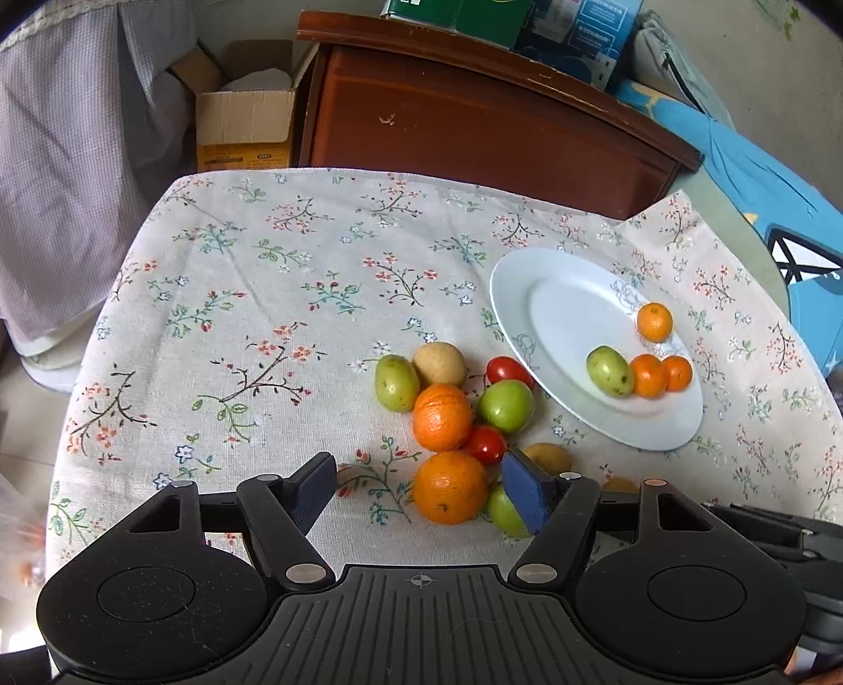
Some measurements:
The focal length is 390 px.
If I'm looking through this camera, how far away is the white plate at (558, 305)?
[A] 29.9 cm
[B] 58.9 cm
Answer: A
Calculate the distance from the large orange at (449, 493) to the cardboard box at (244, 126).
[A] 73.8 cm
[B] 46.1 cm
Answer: B
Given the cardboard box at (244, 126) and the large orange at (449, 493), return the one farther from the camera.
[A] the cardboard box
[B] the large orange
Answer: A
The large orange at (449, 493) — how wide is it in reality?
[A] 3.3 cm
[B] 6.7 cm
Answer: A
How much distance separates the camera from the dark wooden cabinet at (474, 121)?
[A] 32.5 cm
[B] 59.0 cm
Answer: A
